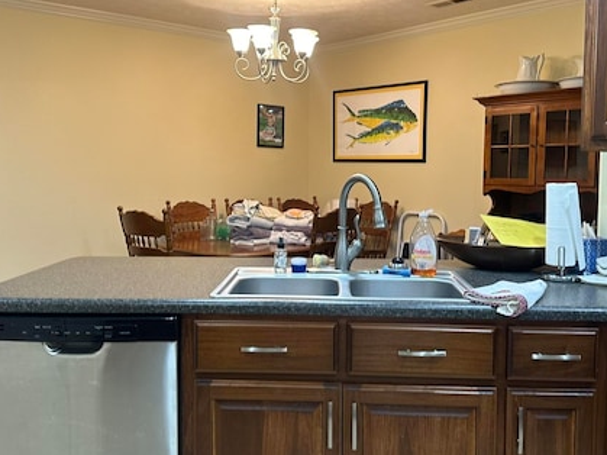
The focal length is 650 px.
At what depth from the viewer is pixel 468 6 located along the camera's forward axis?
14.5 feet

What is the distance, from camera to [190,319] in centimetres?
190

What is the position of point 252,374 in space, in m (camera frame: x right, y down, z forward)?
(-0.15, 0.43, 1.89)

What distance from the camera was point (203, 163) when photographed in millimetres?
5379

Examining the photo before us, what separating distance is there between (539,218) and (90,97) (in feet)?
10.6

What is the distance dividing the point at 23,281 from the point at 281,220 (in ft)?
7.72

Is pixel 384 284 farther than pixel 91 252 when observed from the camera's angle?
No

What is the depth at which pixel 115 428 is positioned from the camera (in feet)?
6.23

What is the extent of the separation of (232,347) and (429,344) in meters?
0.56

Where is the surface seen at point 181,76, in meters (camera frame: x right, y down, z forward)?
(-0.98, -1.21, 5.19)

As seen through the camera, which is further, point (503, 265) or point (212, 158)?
point (212, 158)

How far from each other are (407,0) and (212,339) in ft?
10.3

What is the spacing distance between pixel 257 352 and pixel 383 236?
2.83 metres

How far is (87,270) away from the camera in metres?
2.45

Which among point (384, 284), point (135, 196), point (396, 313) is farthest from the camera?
point (135, 196)

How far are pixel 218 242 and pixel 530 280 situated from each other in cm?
248

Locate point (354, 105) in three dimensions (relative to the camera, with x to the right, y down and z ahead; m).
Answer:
(0.44, -1.07, 5.65)

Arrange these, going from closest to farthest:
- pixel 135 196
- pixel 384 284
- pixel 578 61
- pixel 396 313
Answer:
pixel 396 313 → pixel 384 284 → pixel 578 61 → pixel 135 196

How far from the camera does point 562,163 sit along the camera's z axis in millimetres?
3905

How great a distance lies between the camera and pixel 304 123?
19.9ft

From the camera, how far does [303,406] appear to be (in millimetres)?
1887

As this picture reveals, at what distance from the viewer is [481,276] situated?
2361 millimetres
